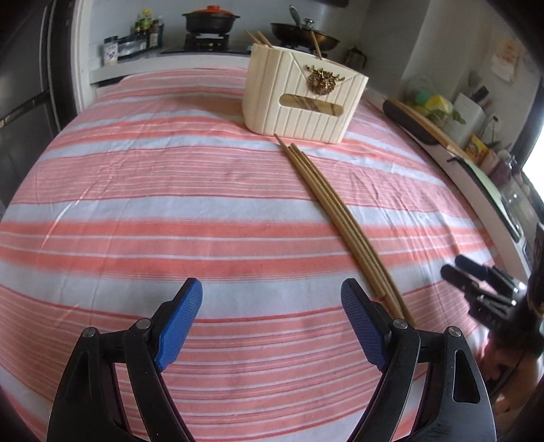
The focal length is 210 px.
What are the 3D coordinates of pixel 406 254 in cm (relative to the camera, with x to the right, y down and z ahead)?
(14.9, 3.2, 19.2)

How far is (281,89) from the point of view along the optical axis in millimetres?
223

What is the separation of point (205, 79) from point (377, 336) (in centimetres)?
58.0

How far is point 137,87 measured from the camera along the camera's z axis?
0.345m

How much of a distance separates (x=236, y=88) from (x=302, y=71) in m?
0.253

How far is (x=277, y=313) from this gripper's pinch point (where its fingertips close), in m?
0.025

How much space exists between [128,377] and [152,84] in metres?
0.551

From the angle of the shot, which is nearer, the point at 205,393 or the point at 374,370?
the point at 205,393

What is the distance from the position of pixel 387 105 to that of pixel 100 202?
0.792m

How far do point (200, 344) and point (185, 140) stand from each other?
22.3 cm

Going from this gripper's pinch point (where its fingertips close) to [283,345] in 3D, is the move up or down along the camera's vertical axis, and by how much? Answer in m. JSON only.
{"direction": "down", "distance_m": 0.042}

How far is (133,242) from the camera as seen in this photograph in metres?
0.138

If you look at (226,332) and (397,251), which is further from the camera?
(397,251)

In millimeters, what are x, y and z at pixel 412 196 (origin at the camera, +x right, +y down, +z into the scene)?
(225, -46, 275)

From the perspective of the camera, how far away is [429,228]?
0.234 meters

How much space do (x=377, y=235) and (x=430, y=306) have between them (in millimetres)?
99

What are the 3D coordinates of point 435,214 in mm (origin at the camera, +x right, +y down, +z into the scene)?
(262, -17, 258)

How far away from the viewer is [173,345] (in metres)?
0.069

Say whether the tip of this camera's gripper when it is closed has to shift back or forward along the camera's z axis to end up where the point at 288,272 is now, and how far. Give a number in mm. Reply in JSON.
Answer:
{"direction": "forward", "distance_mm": 23}

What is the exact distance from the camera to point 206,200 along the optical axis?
0.180 meters

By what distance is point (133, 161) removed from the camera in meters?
0.191

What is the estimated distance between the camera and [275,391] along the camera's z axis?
9.8 cm

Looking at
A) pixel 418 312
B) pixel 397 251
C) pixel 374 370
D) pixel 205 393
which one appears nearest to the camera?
pixel 205 393

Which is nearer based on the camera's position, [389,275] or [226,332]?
[226,332]

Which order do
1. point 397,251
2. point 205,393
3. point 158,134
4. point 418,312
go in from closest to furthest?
1. point 205,393
2. point 418,312
3. point 397,251
4. point 158,134

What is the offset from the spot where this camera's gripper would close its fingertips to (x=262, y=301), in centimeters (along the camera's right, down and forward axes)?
(-0.5, 1.7, 0.5)

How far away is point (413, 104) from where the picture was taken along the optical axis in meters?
0.668
